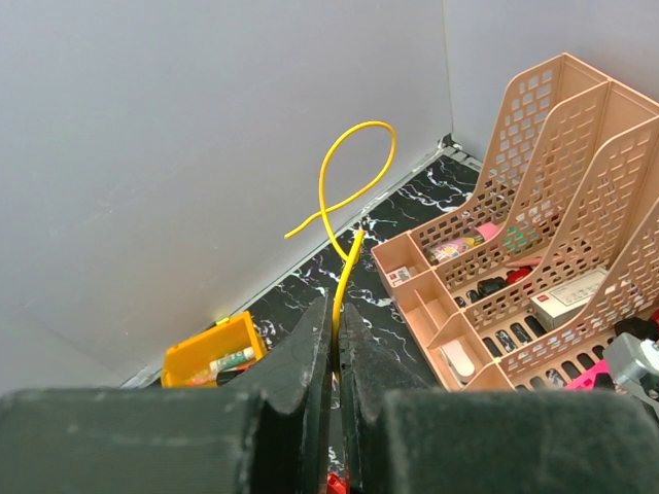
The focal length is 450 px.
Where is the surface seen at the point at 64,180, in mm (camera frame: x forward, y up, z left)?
(551, 81, 324)

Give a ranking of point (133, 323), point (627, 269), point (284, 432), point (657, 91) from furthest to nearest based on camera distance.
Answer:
1. point (133, 323)
2. point (657, 91)
3. point (627, 269)
4. point (284, 432)

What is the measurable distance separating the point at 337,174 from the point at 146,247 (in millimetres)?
344

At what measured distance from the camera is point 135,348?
0.737 m

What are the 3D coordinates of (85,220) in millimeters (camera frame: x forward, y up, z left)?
(590, 34, 319)

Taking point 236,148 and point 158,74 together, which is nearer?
point 158,74

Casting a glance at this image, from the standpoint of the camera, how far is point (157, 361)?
77.7 centimetres

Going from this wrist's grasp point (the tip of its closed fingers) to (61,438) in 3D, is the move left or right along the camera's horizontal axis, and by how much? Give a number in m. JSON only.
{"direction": "left", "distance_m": 0.021}

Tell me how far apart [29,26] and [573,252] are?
2.220ft

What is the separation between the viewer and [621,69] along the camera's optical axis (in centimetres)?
55.2

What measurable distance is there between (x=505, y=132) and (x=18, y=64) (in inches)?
23.34

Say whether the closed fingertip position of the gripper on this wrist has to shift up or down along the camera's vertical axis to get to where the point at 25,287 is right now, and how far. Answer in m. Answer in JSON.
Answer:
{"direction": "down", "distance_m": 0.034}

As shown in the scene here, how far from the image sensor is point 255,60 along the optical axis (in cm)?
61.5

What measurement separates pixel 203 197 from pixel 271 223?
0.454 ft

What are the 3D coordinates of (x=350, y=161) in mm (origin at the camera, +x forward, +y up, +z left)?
(807, 155, -39)

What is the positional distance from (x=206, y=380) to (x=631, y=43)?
0.747 meters

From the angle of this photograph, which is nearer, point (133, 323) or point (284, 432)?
point (284, 432)

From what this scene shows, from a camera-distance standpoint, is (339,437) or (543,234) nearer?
(339,437)

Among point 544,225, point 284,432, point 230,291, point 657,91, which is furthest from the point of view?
point 230,291

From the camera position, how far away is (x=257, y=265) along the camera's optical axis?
0.800 meters

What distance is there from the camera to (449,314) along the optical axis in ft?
2.122

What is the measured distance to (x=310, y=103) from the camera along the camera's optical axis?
0.699 metres

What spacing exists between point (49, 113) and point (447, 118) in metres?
0.691

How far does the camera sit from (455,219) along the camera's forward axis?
2.339 feet

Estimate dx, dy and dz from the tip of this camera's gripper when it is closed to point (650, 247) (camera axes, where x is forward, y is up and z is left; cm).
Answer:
(30.9, 1.9, -33.9)

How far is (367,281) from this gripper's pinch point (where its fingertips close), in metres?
0.614

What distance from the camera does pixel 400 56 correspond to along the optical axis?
752mm
